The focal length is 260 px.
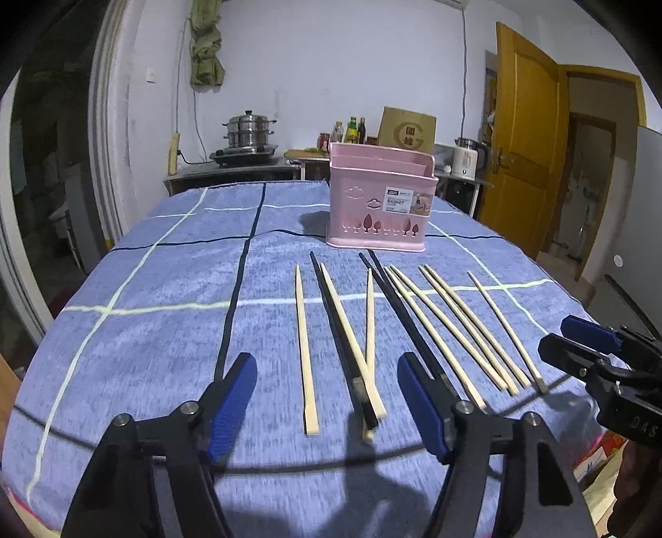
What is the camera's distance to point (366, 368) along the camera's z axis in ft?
0.539

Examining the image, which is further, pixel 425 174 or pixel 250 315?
pixel 425 174

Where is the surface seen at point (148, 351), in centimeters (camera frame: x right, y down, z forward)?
(-15.5, 5.3, 17.5)

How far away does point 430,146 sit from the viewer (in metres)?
1.100

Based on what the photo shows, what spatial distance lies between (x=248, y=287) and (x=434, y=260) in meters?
0.227

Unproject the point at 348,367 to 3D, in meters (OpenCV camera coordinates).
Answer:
(0.014, 0.057, 0.179)

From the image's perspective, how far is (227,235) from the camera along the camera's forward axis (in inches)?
13.58

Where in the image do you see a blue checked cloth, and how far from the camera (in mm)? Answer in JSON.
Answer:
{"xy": [165, 289], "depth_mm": 242}

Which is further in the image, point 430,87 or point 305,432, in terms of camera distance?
point 430,87

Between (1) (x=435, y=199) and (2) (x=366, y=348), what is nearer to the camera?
(2) (x=366, y=348)

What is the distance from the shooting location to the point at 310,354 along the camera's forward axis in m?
0.188

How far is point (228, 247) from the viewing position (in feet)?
1.031

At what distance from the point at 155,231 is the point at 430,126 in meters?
1.282

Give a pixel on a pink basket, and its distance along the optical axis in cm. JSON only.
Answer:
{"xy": [380, 206], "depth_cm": 32.1}

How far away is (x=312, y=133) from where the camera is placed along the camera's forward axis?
1.426 meters

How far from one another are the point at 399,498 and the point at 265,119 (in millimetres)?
1537

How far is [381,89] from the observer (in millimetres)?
1244

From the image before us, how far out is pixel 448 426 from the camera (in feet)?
0.215

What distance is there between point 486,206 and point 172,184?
1877mm
